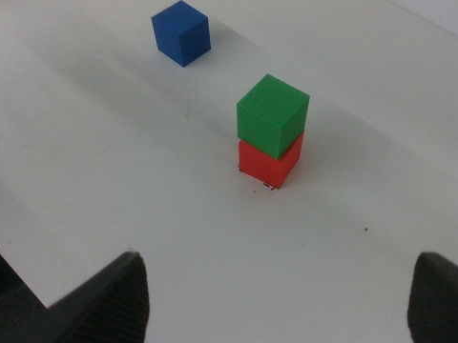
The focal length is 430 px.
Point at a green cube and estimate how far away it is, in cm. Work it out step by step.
Location: (273, 106)
Endpoints: (253, 145), (289, 85)
Span in pixels = √((289 − 253)² + (145 − 85)²) = 70 px
True span ≈ 6.6 cm
Depth = focal length × true span / span in pixels = 430 × 6.6 / 70 = 40.5 cm
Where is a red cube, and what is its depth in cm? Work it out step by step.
Location: (269, 170)
Endpoints: (239, 167), (299, 158)
Span in pixels = √((299 − 239)² + (167 − 158)²) = 61 px
True span ≈ 6.6 cm
Depth = focal length × true span / span in pixels = 430 × 6.6 / 61 = 46.5 cm
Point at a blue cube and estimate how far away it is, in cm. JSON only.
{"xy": [180, 23], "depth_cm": 52.2}
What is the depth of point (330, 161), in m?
0.487
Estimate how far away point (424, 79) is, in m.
0.556
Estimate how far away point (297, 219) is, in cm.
44.8
